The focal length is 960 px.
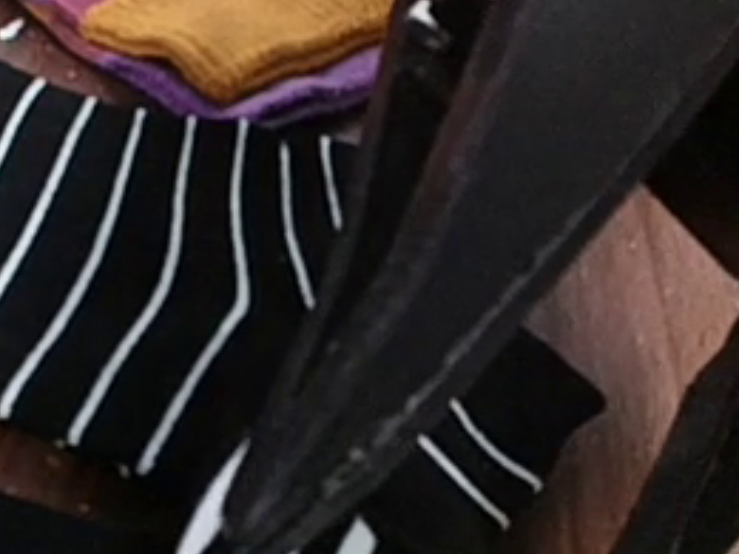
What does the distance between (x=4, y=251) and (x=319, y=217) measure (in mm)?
58

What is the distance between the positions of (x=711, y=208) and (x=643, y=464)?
60 millimetres

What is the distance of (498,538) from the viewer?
0.14 m

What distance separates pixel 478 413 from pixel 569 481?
0.02 m

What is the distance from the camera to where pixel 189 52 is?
184mm

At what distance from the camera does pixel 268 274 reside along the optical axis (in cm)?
16.1

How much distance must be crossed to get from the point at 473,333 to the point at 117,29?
13.3 centimetres

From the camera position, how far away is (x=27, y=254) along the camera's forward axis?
14.6cm

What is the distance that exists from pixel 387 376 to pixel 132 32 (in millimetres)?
128

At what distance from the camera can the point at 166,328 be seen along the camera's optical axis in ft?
0.48

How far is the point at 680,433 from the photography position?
0.13 m

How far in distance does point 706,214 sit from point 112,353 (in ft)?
0.29

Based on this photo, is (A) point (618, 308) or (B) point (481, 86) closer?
(B) point (481, 86)

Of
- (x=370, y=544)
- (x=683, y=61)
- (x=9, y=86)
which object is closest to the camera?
(x=683, y=61)

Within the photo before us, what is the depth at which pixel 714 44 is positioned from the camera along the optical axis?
77 mm

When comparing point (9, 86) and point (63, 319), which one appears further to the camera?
point (9, 86)

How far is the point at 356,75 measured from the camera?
0.678 feet

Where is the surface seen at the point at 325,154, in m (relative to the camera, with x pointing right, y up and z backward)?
(-0.008, 0.024, -0.188)

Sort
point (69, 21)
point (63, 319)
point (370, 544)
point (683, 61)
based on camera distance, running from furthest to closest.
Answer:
point (69, 21) → point (63, 319) → point (370, 544) → point (683, 61)

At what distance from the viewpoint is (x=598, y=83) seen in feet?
0.26

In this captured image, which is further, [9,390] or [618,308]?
[618,308]

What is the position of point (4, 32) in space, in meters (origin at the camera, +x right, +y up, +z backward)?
(-0.076, 0.054, -0.190)

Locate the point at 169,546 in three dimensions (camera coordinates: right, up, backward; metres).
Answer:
(-0.026, -0.035, -0.119)
